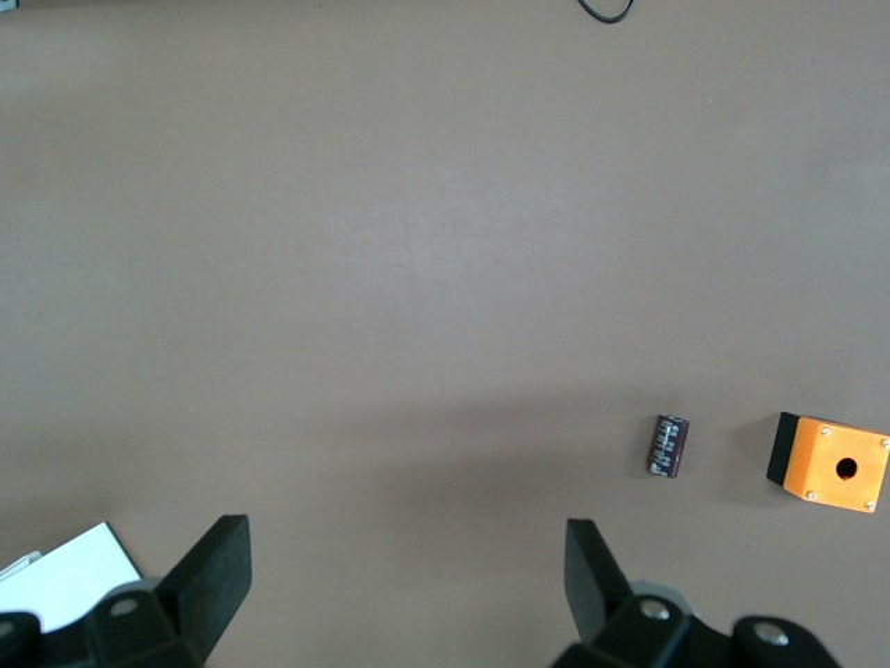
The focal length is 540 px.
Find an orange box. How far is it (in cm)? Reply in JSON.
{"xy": [826, 462], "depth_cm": 52.0}
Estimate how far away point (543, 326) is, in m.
0.58
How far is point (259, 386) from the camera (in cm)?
59.3
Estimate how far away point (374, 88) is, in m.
0.57
